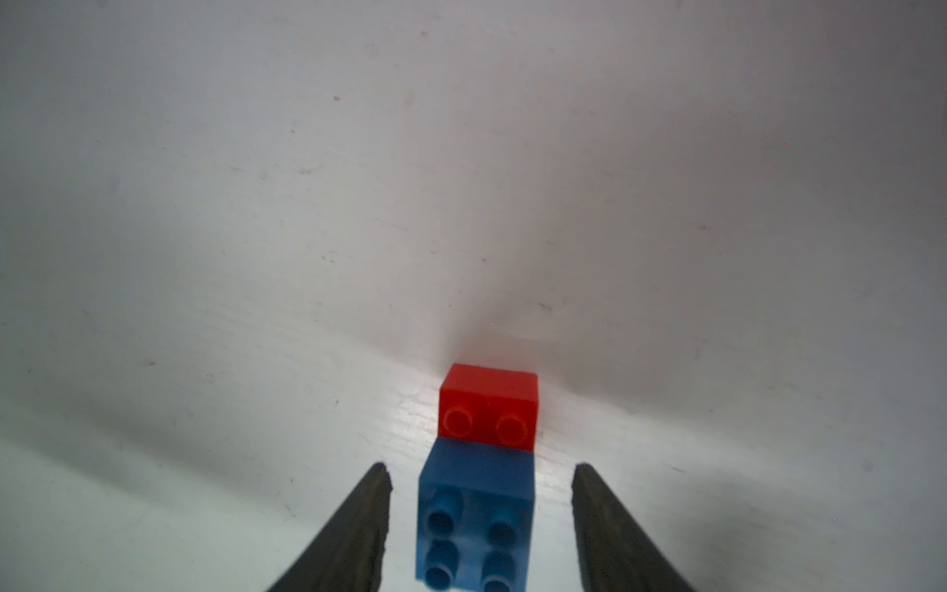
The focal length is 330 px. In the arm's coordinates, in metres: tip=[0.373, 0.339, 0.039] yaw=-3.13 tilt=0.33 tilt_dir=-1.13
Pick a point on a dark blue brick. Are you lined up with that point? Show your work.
Dark blue brick: at (476, 513)
Where the gripper would land: (474, 484)
Gap right in the picture ≈ 0.001 m
Gap up in the picture ≈ -0.003 m
Picture right, in the arm's axes = (cos(yaw), sin(yaw)) = (cos(-3.13), sin(-3.13)) = (-1.000, -0.012)
Picture up, in the arm's axes = (-sin(yaw), cos(yaw)) = (0.012, -1.000)
Move = gap right × picture right + gap up × picture up = 0.001 × (-1.000, -0.012) + (-0.003) × (0.012, -1.000) = (-0.001, 0.003) m
Target = tip + move = (0.373, 0.339) + (-0.001, 0.003) = (0.372, 0.342) m
Length of the move = √((-0.001)² + 0.003²) = 0.003 m
Lined up (within 0.02 m)? 0.003 < 0.02, so yes
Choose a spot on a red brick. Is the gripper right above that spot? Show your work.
Red brick: at (486, 404)
Where the gripper would land: (474, 484)
Gap right in the picture ≈ 0.002 m
Gap up in the picture ≈ 0.019 m
Picture right, in the arm's axes = (cos(yaw), sin(yaw)) = (cos(-3.13), sin(-3.13)) = (-1.000, -0.012)
Picture up, in the arm's axes = (-sin(yaw), cos(yaw)) = (0.012, -1.000)
Move = gap right × picture right + gap up × picture up = 0.002 × (-1.000, -0.012) + 0.019 × (0.012, -1.000) = (-0.002, -0.019) m
Target = tip + move = (0.373, 0.339) + (-0.002, -0.019) = (0.371, 0.320) m
Length of the move = √((-0.002)² + (-0.019)²) = 0.019 m
Lined up (within 0.02 m)? 0.019 < 0.02, so yes
